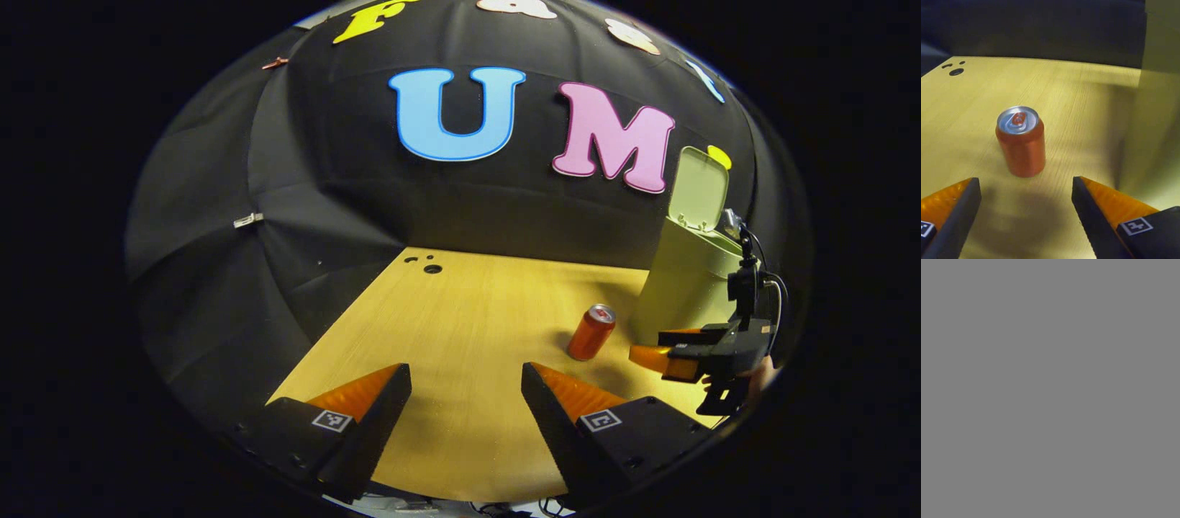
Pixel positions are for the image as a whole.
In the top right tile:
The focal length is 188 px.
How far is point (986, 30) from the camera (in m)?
0.55
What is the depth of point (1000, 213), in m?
0.23
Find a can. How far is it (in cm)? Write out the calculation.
Location: (1020, 142)
Edges: (999, 143), (1044, 140)
Span in the image = sqrt((1044 - 999)^2 + (143 - 140)^2) = 45 px
Real span: about 5.9 cm
Distance from the camera = focal length * real span / span in the image = 188 * 5.9 / 45 = 24.6 cm
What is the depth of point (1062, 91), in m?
0.46
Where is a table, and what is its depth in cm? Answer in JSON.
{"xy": [931, 121], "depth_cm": 42.5}
